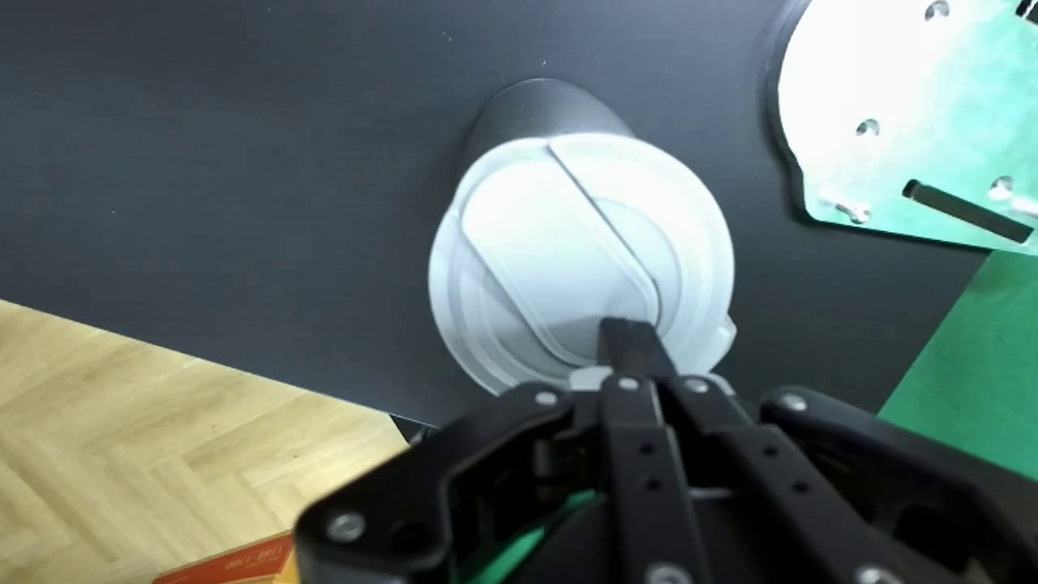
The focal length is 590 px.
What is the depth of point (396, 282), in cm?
42.1
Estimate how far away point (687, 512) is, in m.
0.082
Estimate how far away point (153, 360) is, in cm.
129.4
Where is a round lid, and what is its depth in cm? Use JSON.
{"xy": [581, 236], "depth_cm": 16.0}
